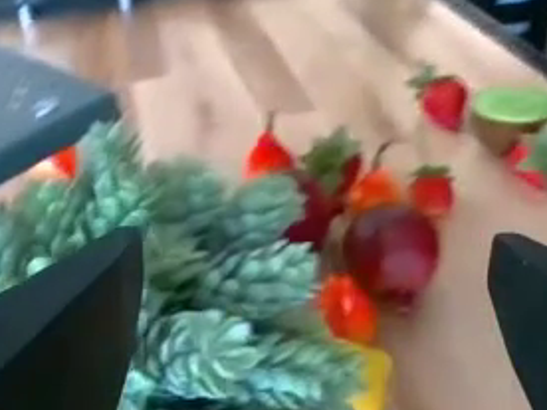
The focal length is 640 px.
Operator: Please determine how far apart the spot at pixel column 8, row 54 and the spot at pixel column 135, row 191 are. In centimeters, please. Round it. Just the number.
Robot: 14
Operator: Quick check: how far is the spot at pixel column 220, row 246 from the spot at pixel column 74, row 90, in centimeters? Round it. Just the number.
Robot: 10
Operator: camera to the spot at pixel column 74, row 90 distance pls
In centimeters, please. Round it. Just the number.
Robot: 24
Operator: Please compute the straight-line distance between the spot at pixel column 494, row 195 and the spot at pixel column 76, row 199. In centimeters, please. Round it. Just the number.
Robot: 29
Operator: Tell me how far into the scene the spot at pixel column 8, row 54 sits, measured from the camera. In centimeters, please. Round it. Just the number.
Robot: 27
